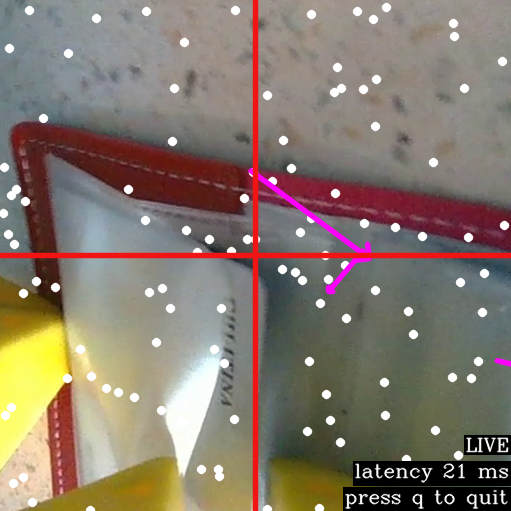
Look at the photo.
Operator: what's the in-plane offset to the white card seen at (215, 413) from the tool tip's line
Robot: About 0.2 centimetres left and 1.4 centimetres up.
